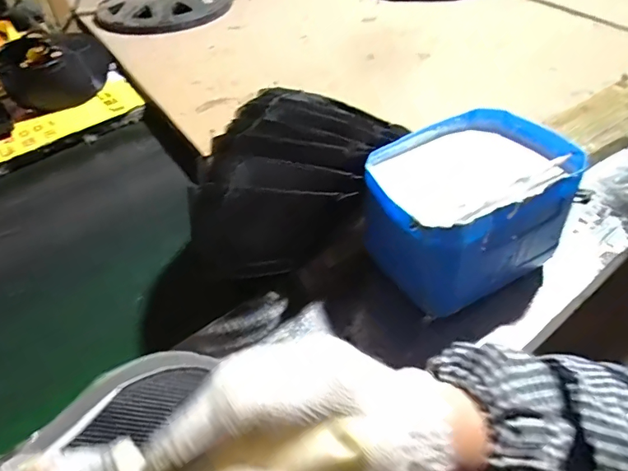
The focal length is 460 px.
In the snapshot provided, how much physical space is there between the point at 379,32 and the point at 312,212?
0.54 m

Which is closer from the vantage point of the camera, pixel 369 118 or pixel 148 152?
pixel 369 118

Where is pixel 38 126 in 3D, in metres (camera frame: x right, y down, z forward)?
(-0.447, -0.177, 0.752)

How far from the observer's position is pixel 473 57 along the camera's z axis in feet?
2.83

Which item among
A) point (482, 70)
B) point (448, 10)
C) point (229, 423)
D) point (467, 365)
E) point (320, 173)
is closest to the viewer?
point (229, 423)

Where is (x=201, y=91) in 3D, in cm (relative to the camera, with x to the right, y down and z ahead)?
(-18.4, -23.4, 75.7)

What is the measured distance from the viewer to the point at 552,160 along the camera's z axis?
1.509 ft

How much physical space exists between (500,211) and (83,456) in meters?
0.33

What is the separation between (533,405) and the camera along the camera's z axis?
0.743 ft

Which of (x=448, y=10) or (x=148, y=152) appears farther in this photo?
(x=448, y=10)

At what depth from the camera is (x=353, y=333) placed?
0.46 meters

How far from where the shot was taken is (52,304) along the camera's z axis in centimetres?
52.6

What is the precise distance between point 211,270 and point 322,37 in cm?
62.9

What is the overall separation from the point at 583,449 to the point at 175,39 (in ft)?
3.21

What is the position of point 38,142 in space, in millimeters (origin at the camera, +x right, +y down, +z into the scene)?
(-427, -144, 719)

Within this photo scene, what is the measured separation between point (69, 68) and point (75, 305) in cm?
43.5

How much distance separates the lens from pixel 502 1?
0.95 meters

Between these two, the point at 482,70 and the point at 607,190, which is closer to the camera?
the point at 607,190

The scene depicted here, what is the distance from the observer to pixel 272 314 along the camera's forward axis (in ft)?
1.56

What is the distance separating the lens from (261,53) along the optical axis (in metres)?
0.86

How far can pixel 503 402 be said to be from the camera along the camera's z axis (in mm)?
228

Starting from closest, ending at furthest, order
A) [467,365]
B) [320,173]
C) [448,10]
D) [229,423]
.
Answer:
[229,423], [467,365], [320,173], [448,10]

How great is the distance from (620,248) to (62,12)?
3.346ft
